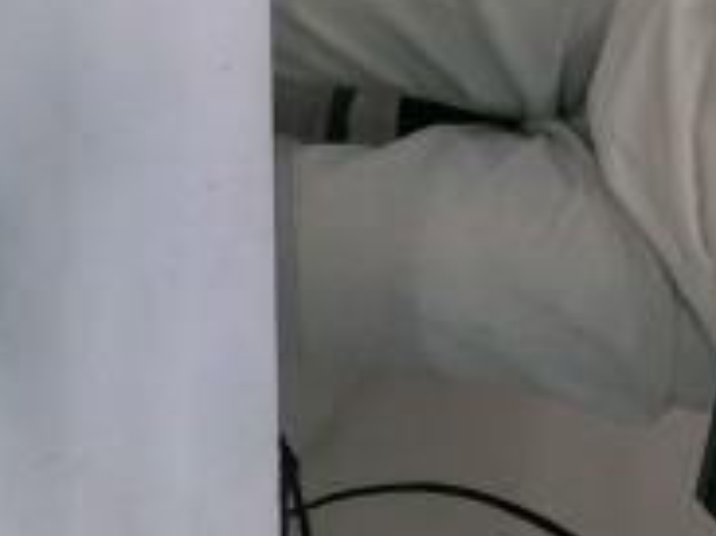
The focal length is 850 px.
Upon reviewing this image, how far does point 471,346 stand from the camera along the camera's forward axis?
47.2 cm

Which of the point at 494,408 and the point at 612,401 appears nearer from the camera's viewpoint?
the point at 612,401

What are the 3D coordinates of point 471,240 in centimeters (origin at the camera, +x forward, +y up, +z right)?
(47.6, 1.4, 5.9)

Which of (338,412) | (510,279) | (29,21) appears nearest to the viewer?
(29,21)

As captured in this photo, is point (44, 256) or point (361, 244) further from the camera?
point (361, 244)

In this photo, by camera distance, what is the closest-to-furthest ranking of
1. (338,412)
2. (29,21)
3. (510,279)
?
(29,21) < (510,279) < (338,412)

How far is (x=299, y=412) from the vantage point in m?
1.01

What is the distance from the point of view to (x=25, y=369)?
0.31 m

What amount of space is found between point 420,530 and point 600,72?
28.95 inches

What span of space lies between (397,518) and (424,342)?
639 millimetres

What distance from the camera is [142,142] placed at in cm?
30.8

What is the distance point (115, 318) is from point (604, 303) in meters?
0.26

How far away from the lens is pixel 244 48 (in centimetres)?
31.4

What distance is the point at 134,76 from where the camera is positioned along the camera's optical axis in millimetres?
304

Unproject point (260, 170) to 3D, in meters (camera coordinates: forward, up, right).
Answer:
(0.321, 0.037, -0.038)

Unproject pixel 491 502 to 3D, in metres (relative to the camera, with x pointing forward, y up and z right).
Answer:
(1.072, -0.291, 0.160)

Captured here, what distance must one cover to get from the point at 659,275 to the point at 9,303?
1.027 feet

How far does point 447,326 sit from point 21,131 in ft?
0.84

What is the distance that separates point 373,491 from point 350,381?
0.460 feet

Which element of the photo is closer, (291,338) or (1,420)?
(1,420)

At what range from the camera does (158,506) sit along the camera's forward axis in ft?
1.07

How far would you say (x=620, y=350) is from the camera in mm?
463

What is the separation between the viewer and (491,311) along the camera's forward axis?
0.47 m
